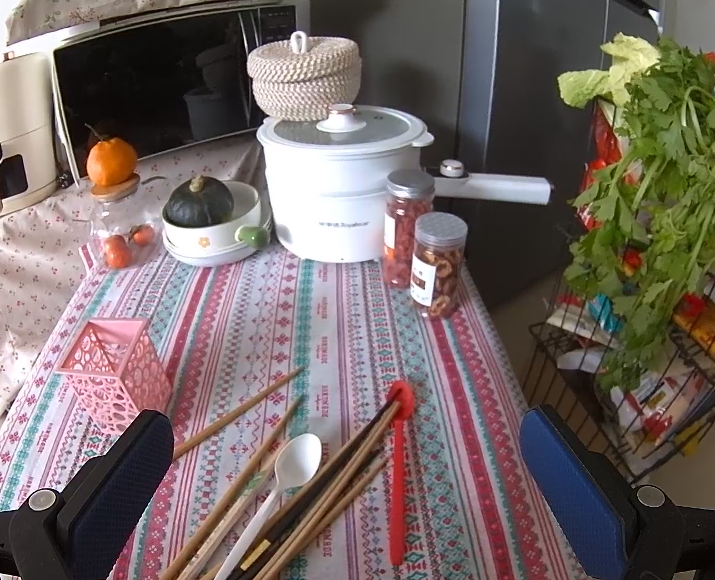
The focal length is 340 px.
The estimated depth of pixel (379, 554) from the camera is 276 millimeters.
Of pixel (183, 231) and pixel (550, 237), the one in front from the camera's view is pixel (183, 231).
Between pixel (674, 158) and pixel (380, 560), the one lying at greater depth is pixel (380, 560).
